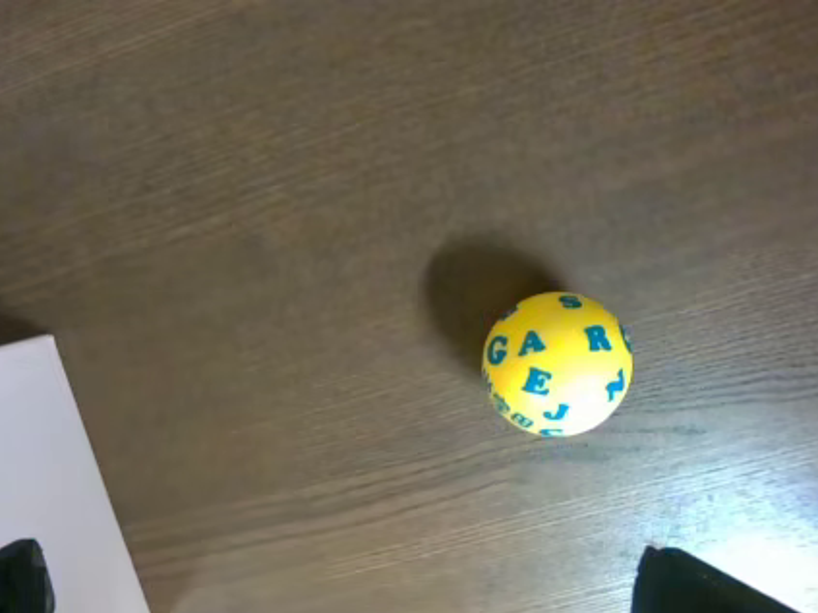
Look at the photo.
Q: How far must I push the gripper forward so the fingertips line up with the ball? Measure in centimetres. Round it.
A: Approximately 16 cm
Q: Is the ball left or right of the gripper, and by how much? Measure in centimetres. Round it.
A: Right by 8 cm
